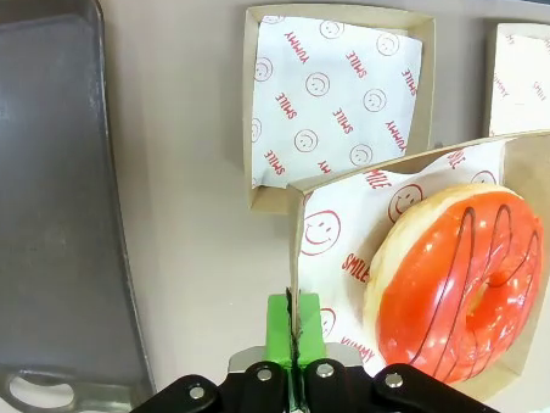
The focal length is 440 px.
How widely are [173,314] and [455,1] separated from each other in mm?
354

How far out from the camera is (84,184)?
0.332 metres

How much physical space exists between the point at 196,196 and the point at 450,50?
0.755 feet

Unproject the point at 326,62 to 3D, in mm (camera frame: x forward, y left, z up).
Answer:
(307, -37, 104)

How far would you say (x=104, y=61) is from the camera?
289 mm

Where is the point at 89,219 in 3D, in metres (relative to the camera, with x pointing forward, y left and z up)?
(0.343, 0.154, -0.012)

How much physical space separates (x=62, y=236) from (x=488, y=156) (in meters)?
0.329

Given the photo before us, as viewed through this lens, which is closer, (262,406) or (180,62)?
(262,406)

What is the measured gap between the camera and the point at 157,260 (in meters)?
0.362

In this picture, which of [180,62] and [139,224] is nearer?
[180,62]

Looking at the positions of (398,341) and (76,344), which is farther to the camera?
(76,344)

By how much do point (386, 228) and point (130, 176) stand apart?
23.7cm

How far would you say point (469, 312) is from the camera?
0.174 meters

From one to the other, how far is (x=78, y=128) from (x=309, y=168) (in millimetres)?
184

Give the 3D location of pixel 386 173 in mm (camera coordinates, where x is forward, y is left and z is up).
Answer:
(148, -38, 11)

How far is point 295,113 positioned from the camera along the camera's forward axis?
0.321 meters

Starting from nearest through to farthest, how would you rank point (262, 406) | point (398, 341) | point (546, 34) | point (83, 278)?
point (262, 406) < point (398, 341) < point (546, 34) < point (83, 278)

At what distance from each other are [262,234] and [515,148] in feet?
0.733

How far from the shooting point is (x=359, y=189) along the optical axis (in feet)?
0.479

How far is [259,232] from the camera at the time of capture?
35.6cm

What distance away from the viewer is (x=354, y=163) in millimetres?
336

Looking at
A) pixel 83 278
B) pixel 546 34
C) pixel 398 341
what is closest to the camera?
pixel 398 341

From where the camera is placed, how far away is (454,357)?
0.545 feet
